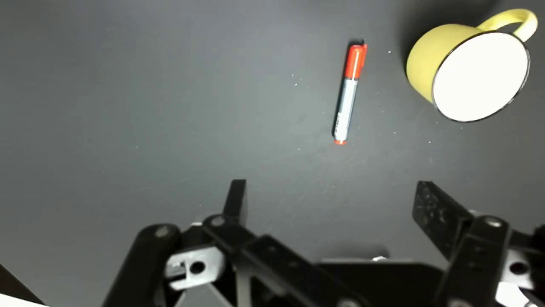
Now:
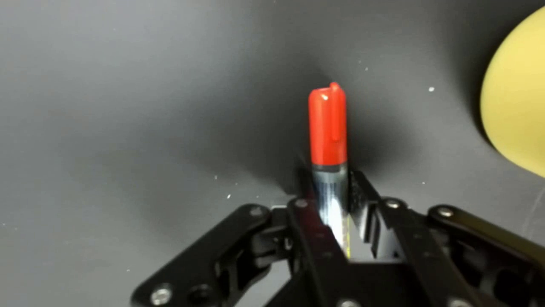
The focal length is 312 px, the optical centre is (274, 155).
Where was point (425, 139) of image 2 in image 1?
[383, 73]
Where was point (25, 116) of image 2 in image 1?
[221, 35]
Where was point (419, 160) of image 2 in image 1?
[378, 82]
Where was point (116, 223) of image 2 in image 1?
[246, 88]
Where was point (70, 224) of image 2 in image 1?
[226, 85]
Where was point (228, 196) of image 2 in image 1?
[295, 84]
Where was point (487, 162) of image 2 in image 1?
[406, 87]
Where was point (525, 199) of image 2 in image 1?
[419, 107]
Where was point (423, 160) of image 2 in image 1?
[380, 82]
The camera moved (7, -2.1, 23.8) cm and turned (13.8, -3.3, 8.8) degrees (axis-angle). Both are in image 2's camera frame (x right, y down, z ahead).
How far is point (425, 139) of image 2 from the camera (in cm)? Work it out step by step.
Same point in image 1: (383, 73)
Lens distortion: small
Without the rotation = (383, 73) rotated by (-13.8, 3.3, -8.8) degrees = (391, 132)
Shift in x = 391 − 425 = -34 px
Pixels from centre = 391 − 274 = 117 px
Depth = (focal length × move right − pixels from centre × move ahead) ÷ shift = (312 × 7 − 117 × 23.8) ÷ (-34) = (2184 − 2784.6) ÷ (-34) = -600.6 ÷ (-34) = 17.7 cm
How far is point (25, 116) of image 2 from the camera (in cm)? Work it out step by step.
Same point in image 1: (221, 35)
Lens distortion: small
Without the rotation = (221, 35) rotated by (-13.8, 3.3, -8.8) degrees = (231, 123)
Shift in x = 231 − 25 = 206 px
Pixels from centre = 231 − 274 = -43 px
Depth = (focal length × move right − pixels from centre × move ahead) ÷ shift = (312 × 7 − (-43) × 23.8) ÷ 206 = (2184 − (-1023.4)) ÷ 206 = 3207.4 ÷ 206 = 15.6 cm
